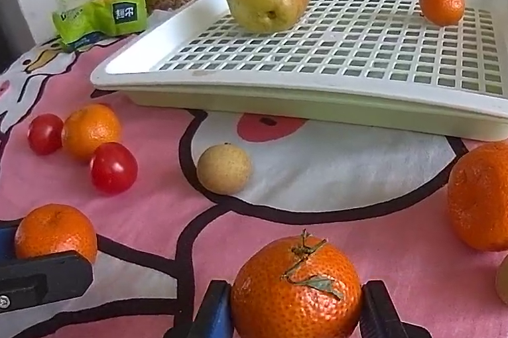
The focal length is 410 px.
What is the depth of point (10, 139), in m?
0.295
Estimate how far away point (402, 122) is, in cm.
21.6
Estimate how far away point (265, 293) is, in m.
0.102
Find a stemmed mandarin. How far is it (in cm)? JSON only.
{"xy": [296, 299], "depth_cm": 10.0}
